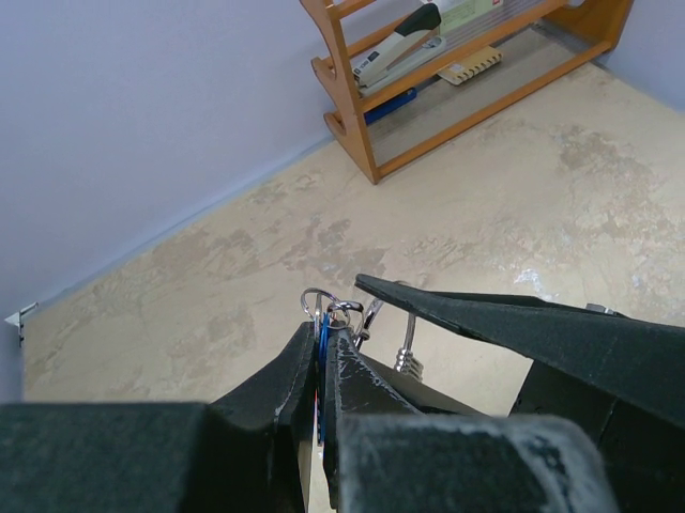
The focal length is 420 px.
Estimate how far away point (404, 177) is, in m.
0.69
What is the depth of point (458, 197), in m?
0.65
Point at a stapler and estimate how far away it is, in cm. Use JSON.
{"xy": [410, 47], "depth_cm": 57.6}
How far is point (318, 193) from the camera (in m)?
0.72
